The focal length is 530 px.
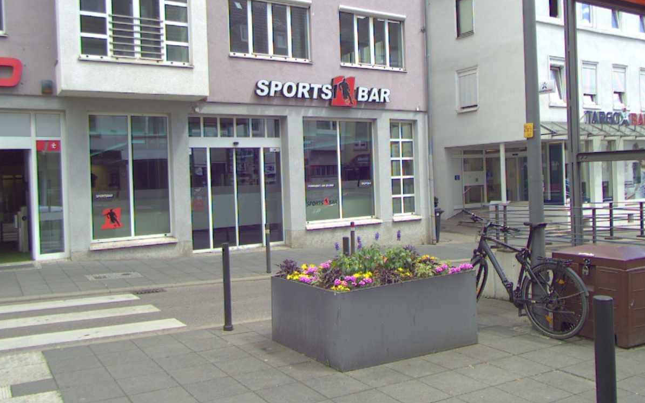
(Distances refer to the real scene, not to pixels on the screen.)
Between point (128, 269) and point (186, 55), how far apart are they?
4643 millimetres

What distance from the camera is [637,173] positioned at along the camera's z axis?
23.5 meters

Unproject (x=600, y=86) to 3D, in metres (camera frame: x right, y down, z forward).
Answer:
(10.97, -4.39, 21.56)

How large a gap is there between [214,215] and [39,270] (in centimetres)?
461

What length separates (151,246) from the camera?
466 inches

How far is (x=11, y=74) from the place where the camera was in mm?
10112

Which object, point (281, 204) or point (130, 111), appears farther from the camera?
point (281, 204)

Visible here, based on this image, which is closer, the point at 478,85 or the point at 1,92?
the point at 1,92

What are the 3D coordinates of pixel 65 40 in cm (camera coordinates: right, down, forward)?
(-500, -301, 999)

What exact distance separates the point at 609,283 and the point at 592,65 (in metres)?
18.9

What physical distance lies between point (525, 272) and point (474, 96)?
16428mm

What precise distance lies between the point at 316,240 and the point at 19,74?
25.9 feet

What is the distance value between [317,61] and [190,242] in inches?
225

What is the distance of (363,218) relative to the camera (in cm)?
1510

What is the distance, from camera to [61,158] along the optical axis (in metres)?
10.9

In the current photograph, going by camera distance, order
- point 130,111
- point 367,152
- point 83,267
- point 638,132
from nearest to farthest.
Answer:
1. point 83,267
2. point 130,111
3. point 367,152
4. point 638,132

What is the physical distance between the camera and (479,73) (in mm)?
20630

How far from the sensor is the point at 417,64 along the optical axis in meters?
16.1

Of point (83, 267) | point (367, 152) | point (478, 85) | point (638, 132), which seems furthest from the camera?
point (638, 132)

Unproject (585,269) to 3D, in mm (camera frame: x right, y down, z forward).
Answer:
(2569, 629, 5399)

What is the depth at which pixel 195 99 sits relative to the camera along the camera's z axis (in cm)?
1228

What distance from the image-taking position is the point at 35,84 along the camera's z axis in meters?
10.4

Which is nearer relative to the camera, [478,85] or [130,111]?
[130,111]
